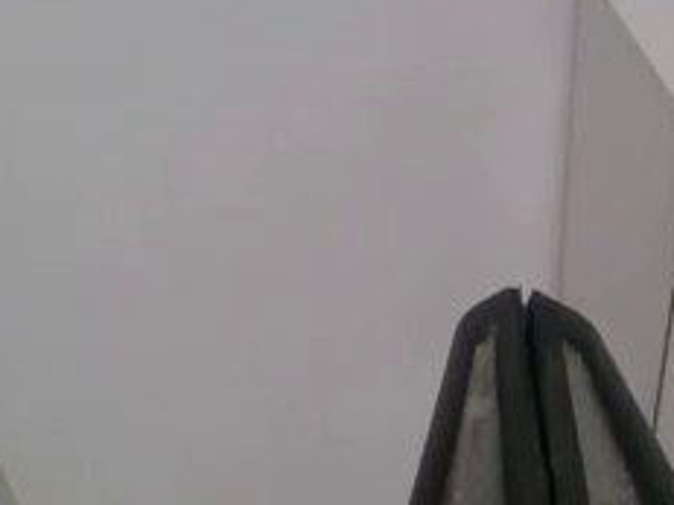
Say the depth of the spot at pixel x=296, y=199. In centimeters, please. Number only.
88.2
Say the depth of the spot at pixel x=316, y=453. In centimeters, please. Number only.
103.6
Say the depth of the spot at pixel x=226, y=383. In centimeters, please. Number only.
99.0
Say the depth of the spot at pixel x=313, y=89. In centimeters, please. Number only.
83.1
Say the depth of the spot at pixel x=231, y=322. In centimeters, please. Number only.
95.2
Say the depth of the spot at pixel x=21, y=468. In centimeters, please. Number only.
105.2
